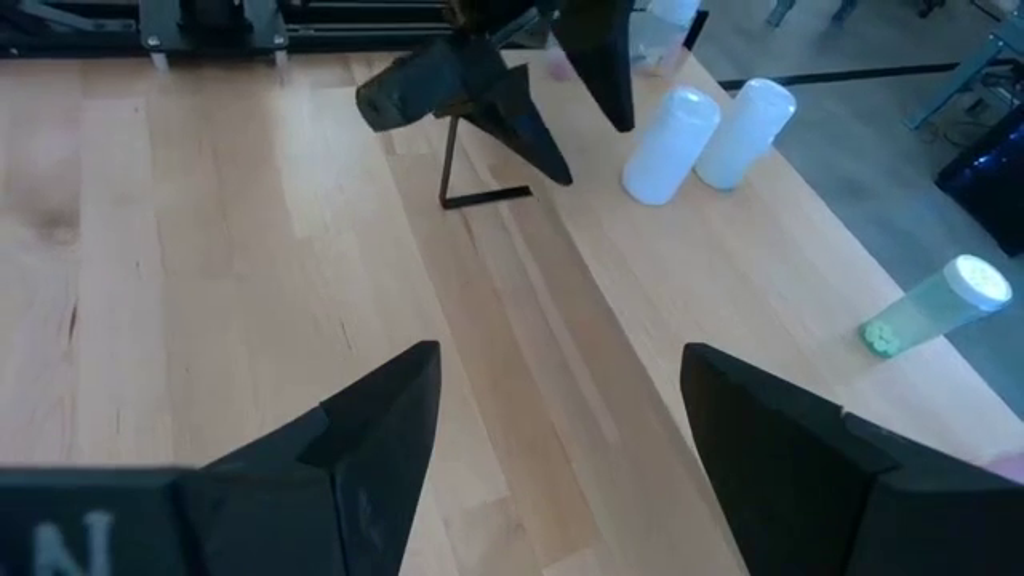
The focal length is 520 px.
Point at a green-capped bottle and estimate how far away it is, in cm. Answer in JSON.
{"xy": [938, 308], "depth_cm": 25.0}
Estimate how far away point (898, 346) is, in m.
0.277
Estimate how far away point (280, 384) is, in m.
0.347
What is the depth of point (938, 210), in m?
2.210
